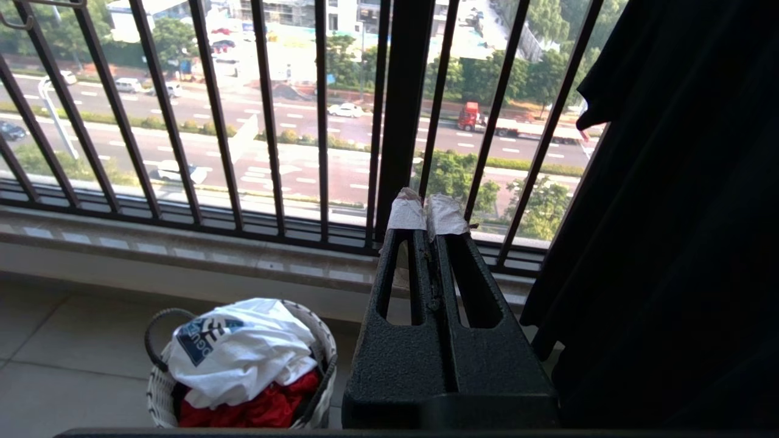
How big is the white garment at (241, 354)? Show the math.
True size: about 19.9 cm
Edges: (222, 306), (257, 394)
Apparent size = sqrt((257 - 222)^2 + (394 - 306)^2) = 95 px
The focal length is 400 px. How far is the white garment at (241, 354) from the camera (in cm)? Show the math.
Depth = focal length * true size / apparent size = 400 * 19.9 / 95 = 83.8 cm
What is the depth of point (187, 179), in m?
1.076
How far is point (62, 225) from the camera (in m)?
1.194
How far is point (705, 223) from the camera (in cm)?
37.1
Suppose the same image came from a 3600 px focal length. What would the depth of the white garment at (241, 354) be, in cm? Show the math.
Depth = focal length * true size / apparent size = 3600 * 19.9 / 95 = 754.1 cm
